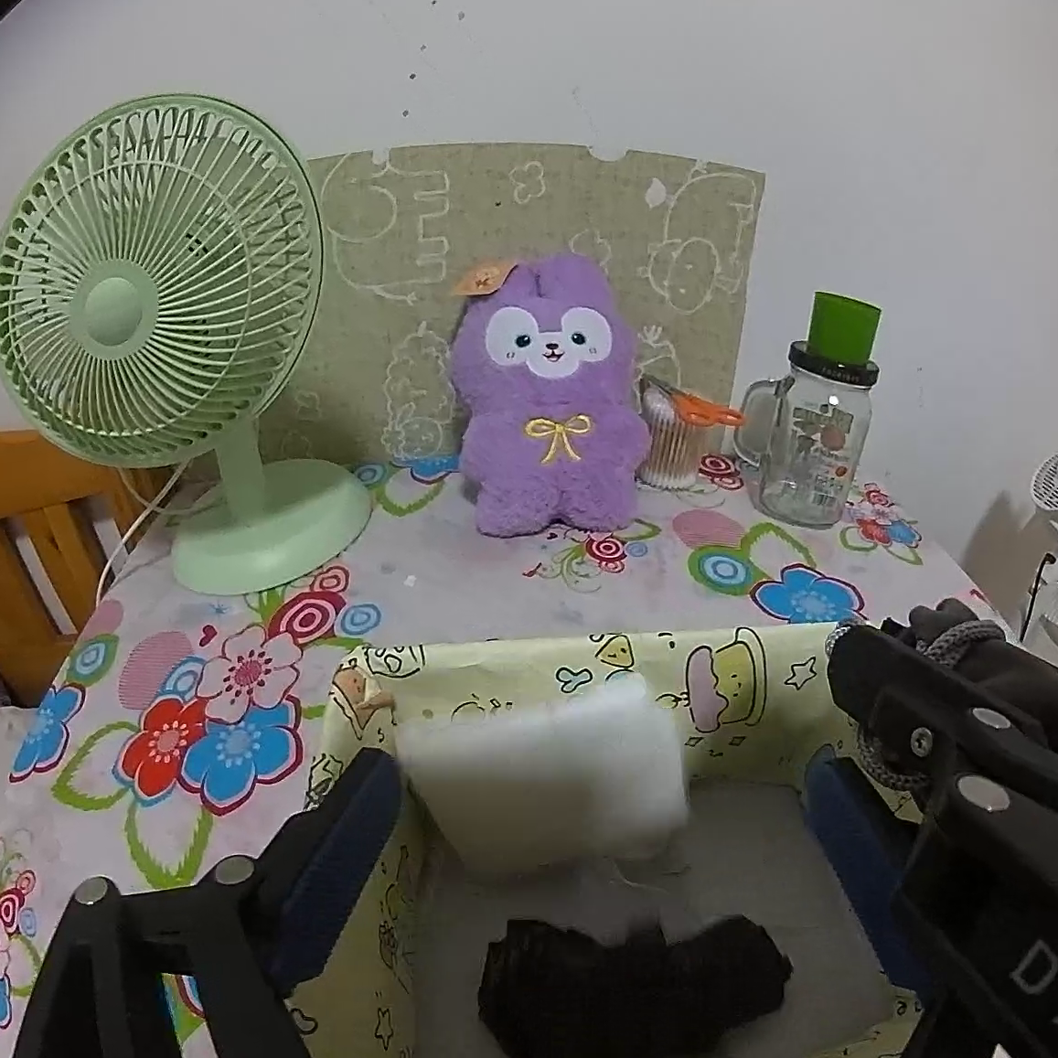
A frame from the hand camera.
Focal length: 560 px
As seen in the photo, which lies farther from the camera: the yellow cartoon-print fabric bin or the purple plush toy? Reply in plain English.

That would be the purple plush toy.

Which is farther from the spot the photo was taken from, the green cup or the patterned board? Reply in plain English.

The patterned board, I'd say.

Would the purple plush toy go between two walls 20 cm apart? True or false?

true

